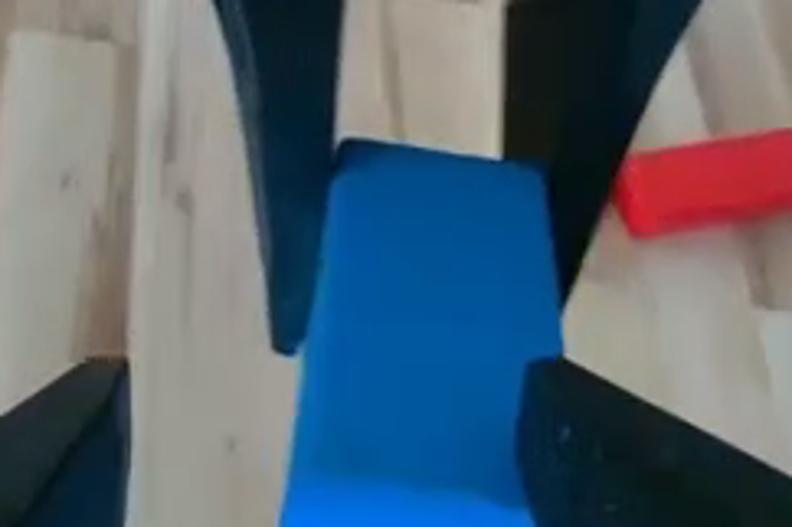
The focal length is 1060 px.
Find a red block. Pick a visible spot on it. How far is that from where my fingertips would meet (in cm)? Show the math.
Where the fingertips would meet: at (347, 414), depth ~ 11.0 cm
Red block: at (734, 181), depth ~ 38.3 cm
Ahead = object depth - fingertip depth = 38.3 - 11.0 = 27.3 cm
Right of the fingertips ~ 16.6 cm
Down from the fingertips ~ -3.6 cm
Total distance = sqrt(ahead**2 + right**2 + down**2) = sqrt(27.3**2 + 16.6**2 + (-3.6)**2) = 32.2 cm
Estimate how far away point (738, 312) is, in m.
0.38
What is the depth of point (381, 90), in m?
0.39
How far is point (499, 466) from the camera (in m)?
0.11
